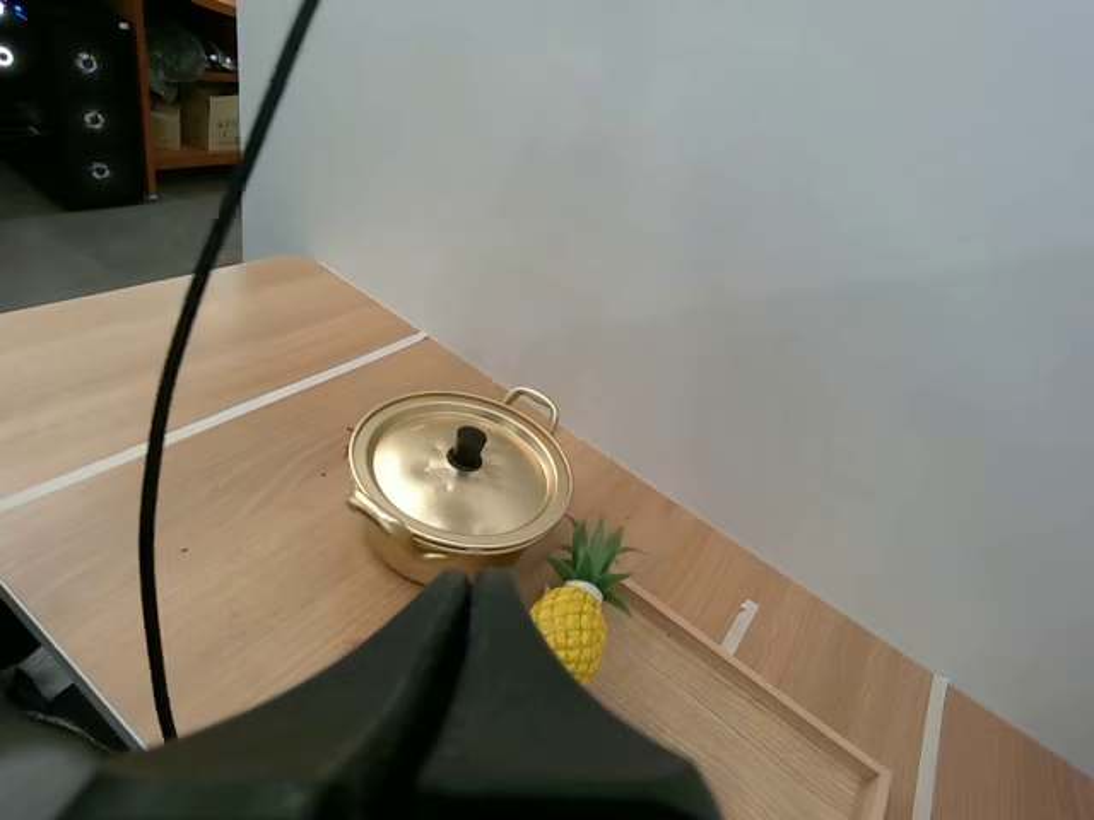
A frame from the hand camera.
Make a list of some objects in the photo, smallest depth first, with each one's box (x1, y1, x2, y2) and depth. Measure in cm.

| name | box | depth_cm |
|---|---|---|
| yellow toy pineapple | [532, 518, 636, 685] | 42.4 |
| wooden tray | [590, 584, 891, 820] | 45.1 |
| gold metal pot | [349, 388, 573, 583] | 47.9 |
| black computer tower | [0, 0, 145, 208] | 188.5 |
| cardboard box | [150, 101, 181, 150] | 217.1 |
| cardboard box | [181, 85, 239, 152] | 223.2 |
| wooden shelf | [154, 144, 241, 171] | 224.7 |

